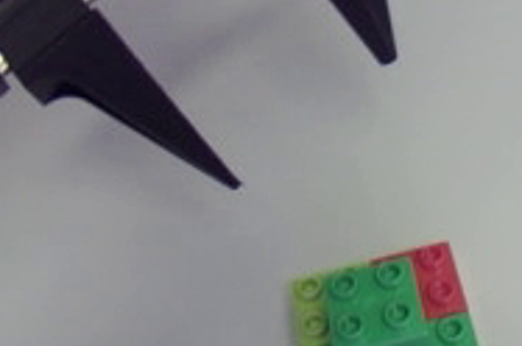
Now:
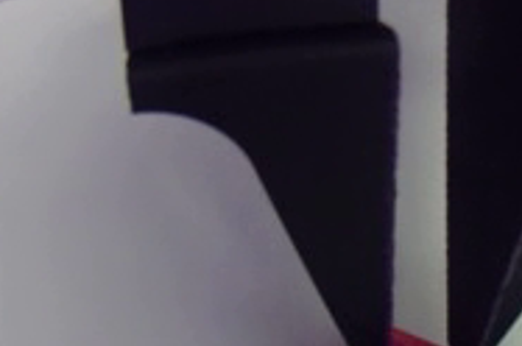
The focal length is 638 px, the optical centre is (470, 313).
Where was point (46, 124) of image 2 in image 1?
[136, 228]
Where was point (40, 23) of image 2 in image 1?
[111, 175]
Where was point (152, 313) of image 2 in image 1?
[229, 305]
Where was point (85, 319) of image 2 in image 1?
[189, 321]
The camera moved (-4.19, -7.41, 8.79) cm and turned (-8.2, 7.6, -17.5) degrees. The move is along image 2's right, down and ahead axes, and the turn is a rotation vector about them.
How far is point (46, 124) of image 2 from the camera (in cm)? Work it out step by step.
Same point in image 1: (136, 228)
Lens distortion: too large to triangulate
Depth ≈ 16.0 cm
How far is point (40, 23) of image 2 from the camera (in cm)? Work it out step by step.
Same point in image 1: (111, 175)
Lens distortion: too large to triangulate
Depth ≈ 17.2 cm
